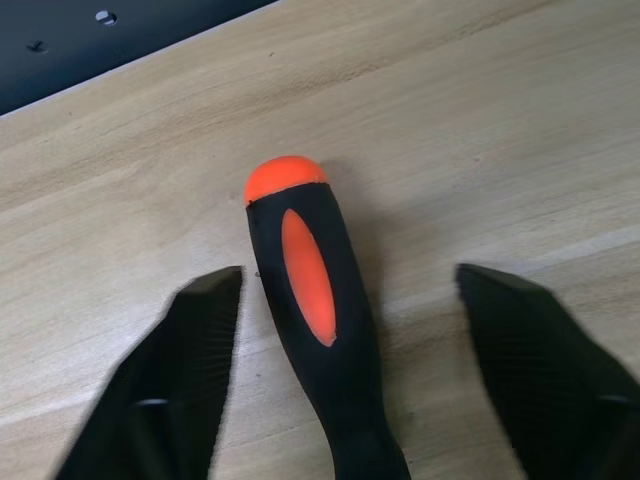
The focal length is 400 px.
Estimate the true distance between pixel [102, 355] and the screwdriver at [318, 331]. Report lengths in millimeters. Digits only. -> 83
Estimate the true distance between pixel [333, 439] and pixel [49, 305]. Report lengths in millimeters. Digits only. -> 112
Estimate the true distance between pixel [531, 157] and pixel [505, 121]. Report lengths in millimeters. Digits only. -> 14
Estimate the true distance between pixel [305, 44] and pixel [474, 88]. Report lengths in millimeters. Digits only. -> 59
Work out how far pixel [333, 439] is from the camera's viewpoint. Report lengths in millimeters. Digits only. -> 94
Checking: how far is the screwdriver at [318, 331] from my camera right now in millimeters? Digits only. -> 94
